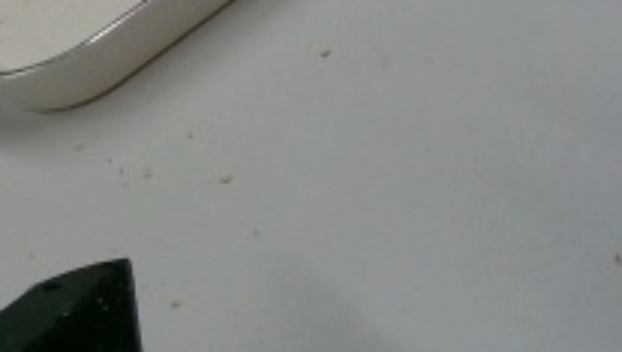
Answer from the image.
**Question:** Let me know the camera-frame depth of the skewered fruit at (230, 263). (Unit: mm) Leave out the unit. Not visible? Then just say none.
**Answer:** none

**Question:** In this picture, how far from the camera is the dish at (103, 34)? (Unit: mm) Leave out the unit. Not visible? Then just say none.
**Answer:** 168

